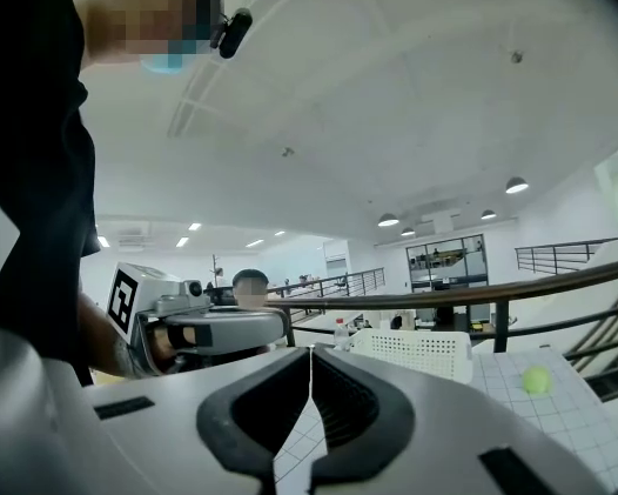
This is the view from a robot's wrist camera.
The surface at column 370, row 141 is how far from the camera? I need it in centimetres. approx. 308.9 cm
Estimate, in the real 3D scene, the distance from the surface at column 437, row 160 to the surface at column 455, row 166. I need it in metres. approx. 0.676 m
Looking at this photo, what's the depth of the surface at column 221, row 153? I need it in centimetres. approx. 261.8 cm
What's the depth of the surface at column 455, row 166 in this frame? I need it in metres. approx. 3.634 m
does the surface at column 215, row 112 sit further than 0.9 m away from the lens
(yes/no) yes
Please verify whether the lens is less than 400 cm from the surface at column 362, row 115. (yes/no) yes
